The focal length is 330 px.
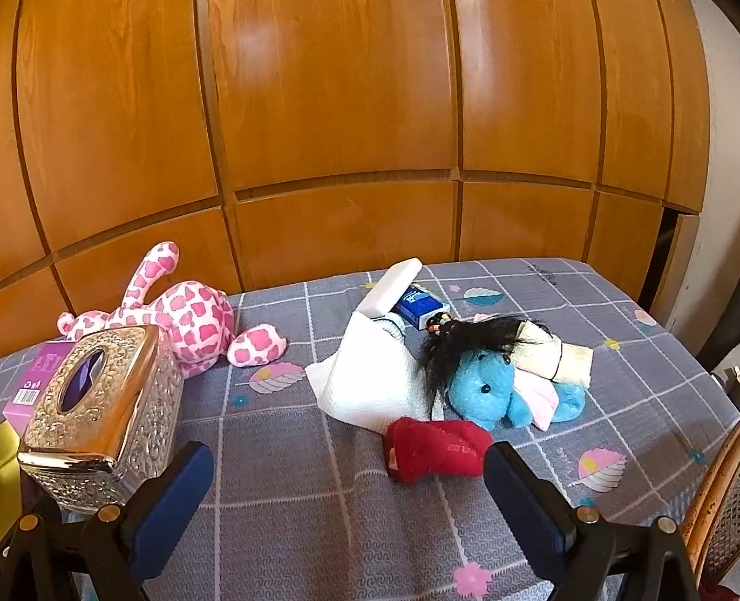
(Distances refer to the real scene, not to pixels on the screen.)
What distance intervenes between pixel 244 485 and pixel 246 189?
1.379 ft

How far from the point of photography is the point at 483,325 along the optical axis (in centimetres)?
30.8

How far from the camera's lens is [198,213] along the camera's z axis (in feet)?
1.54

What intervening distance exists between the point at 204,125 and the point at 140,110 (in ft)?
0.38

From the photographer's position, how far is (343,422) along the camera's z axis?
0.30 meters

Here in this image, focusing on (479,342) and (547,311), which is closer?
(479,342)

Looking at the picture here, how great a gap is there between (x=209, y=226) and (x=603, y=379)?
61.1 centimetres

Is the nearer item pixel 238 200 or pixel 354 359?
pixel 354 359

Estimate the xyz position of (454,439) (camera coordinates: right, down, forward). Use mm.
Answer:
(69, 109, 242)

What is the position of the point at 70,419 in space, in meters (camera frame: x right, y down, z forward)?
(-0.220, 0.080, 0.157)

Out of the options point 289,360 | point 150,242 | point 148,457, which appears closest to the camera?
point 148,457

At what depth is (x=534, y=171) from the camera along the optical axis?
56.7 cm

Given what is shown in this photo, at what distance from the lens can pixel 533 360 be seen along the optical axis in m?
0.29

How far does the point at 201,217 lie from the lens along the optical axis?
1.555 ft

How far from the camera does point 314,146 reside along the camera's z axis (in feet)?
1.54

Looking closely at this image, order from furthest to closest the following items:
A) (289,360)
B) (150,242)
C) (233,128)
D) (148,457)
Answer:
(150,242) > (233,128) > (289,360) > (148,457)

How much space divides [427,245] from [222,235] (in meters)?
0.36

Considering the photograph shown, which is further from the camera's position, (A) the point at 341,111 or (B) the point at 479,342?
(A) the point at 341,111

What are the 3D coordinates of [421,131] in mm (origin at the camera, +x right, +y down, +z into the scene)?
(87, -281, 494)

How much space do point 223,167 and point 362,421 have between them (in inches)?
16.55

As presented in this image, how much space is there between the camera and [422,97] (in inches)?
18.24

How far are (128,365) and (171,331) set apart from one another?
2.97 inches

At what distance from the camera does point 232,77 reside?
379 millimetres
